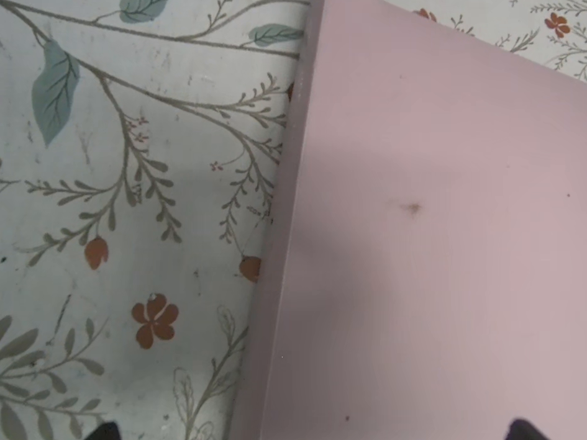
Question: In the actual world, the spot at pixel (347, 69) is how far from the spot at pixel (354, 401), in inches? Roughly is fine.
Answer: 5 inches.

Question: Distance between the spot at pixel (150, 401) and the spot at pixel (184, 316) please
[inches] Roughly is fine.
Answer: 1 inch.

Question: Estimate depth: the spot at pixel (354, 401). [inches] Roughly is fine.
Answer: 6 inches.

